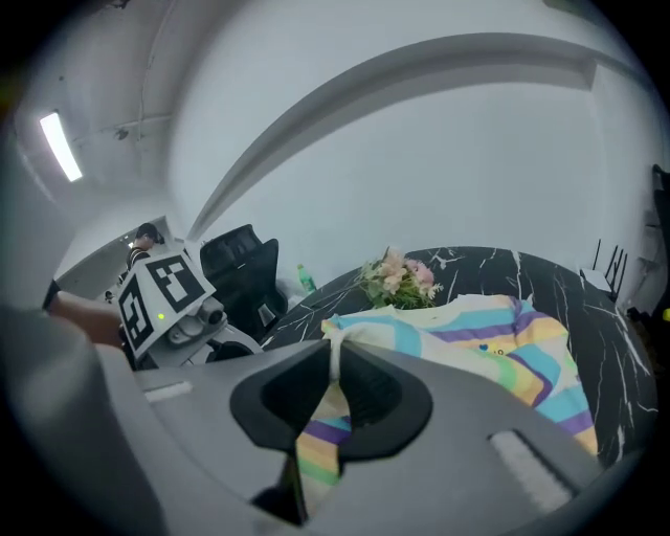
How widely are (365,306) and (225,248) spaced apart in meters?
0.673

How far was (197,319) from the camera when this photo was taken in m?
0.123

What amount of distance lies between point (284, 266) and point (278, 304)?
1.226ft

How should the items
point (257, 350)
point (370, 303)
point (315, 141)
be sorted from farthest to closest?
1. point (315, 141)
2. point (370, 303)
3. point (257, 350)

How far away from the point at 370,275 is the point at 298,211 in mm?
816

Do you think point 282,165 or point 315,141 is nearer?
point 315,141

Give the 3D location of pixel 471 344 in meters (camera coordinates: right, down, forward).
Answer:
(0.202, 0.124, 0.181)

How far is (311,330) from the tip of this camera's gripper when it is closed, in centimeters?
26.7

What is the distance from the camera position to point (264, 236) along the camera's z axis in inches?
51.42

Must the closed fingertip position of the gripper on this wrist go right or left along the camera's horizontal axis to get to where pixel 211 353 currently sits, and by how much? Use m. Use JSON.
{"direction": "left", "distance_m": 0.119}

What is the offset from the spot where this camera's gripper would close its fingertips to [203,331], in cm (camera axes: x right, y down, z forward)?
(-13.0, 1.6, 1.8)

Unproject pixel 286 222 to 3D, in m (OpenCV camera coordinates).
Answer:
(-0.384, -0.301, 1.104)

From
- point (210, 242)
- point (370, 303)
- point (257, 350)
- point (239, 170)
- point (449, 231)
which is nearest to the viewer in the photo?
point (257, 350)

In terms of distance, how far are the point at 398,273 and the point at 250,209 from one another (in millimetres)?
1373

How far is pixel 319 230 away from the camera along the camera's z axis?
99.9 cm

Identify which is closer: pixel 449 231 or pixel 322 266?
pixel 449 231

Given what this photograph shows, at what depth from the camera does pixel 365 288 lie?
366 millimetres

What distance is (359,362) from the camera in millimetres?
83

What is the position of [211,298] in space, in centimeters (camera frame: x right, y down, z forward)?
(-14.0, 3.9, 14.4)

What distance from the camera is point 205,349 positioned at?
117mm

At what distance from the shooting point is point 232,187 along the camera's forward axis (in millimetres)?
1216

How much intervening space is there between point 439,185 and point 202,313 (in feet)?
2.757

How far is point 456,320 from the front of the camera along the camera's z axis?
226 millimetres

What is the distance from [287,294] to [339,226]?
95.9 cm

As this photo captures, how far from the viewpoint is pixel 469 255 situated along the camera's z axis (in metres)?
0.384

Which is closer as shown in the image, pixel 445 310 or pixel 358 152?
pixel 445 310

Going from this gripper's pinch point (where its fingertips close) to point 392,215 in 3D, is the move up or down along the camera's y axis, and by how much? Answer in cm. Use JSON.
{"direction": "up", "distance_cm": 29.6}
